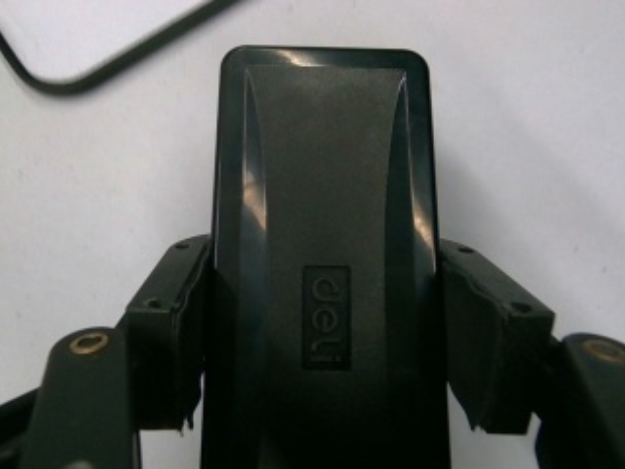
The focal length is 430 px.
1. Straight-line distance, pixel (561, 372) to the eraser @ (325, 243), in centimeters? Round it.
4 centimeters.
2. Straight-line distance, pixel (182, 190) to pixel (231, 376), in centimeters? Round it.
8 centimeters.
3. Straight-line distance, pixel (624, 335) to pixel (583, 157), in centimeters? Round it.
6 centimeters.
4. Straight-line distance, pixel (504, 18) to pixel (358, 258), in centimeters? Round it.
13 centimeters.
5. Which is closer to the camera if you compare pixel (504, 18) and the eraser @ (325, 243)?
The eraser @ (325, 243).
